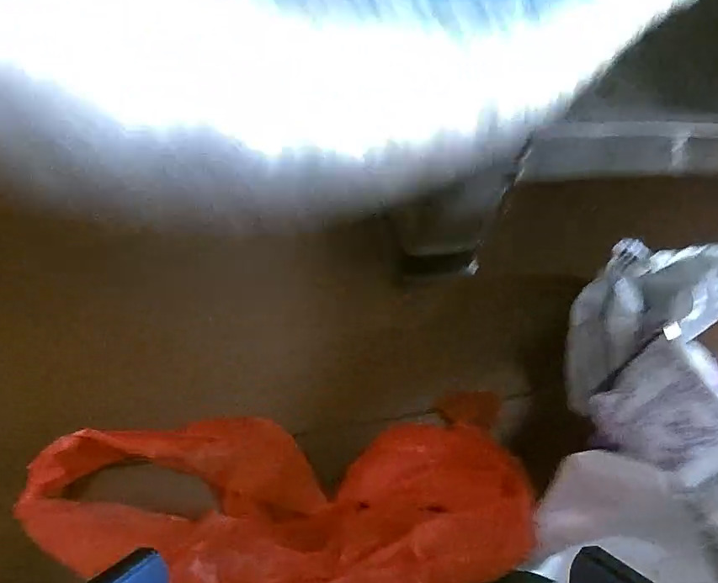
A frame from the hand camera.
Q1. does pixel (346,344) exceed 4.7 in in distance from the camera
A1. yes

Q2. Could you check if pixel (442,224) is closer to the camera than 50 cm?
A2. yes

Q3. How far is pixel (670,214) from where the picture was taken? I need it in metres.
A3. 0.308 m, roughly.

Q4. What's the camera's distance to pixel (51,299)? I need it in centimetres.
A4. The depth is 27.4 cm.

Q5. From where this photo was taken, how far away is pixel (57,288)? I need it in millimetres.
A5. It's about 276 mm away.

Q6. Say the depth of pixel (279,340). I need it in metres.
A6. 0.272 m from the camera.

